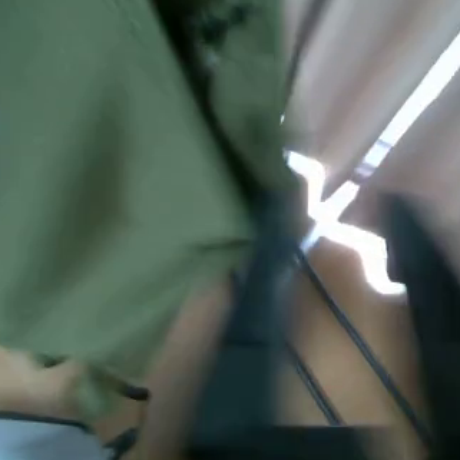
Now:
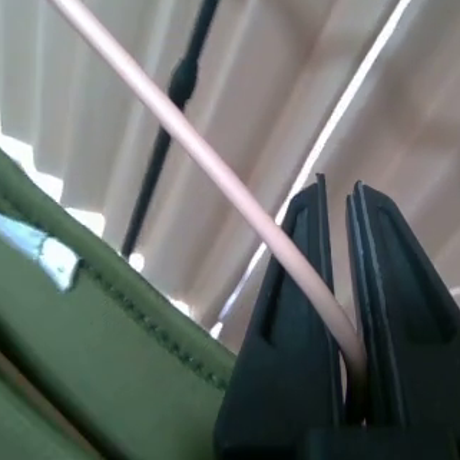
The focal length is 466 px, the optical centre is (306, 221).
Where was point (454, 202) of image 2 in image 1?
out of view
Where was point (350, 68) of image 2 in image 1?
out of view
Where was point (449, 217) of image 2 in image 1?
out of view
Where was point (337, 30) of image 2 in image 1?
out of view
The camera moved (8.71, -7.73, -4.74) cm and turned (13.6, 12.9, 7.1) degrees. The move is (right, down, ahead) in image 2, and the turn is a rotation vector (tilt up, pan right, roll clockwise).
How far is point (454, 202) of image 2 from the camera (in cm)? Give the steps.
In image 1: out of view, so can't triangulate
Estimated depth ≈ 65.2 cm
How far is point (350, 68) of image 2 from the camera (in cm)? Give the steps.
In image 1: out of view, so can't triangulate
Estimated depth ≈ 63.3 cm
